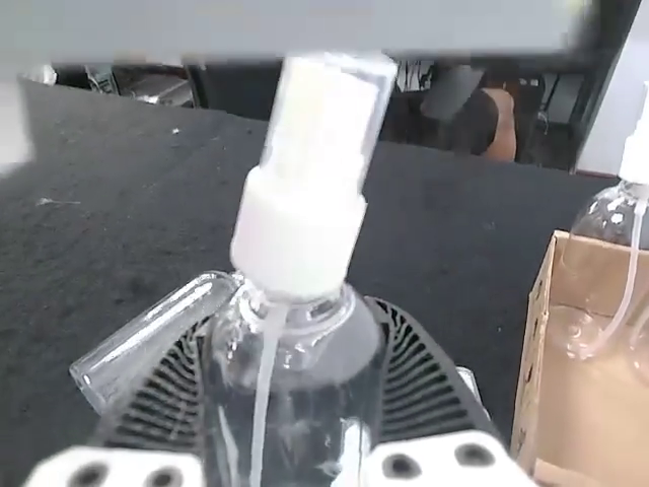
1. What's nearer the camera in this picture, the spot at x=88, y=186 or the spot at x=260, y=428?
The spot at x=260, y=428 is closer.
2. i need the depth for the spot at x=400, y=399
A rough figure will do.
It's about 4 in away.
3. Which has more distance from the camera: the spot at x=553, y=378 or the spot at x=485, y=297?
The spot at x=485, y=297 is further.
